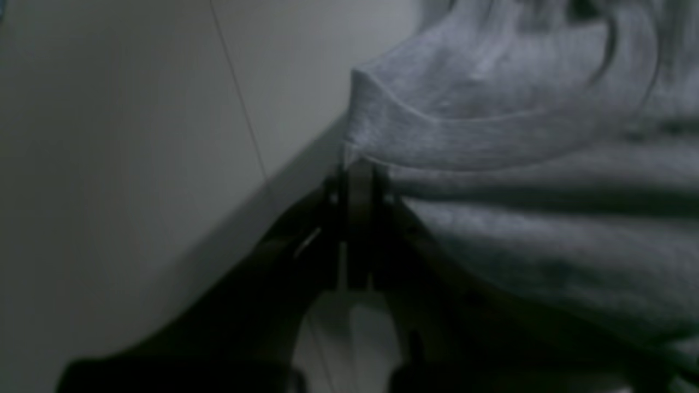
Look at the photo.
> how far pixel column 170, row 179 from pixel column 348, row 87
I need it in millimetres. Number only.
128
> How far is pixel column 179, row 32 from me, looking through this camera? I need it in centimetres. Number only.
19.8
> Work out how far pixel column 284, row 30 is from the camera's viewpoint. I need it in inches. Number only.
7.6
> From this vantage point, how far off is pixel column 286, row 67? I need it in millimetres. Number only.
191
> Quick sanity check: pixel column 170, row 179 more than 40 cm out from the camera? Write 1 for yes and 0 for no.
0
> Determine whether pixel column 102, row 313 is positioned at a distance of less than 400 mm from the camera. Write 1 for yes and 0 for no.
1
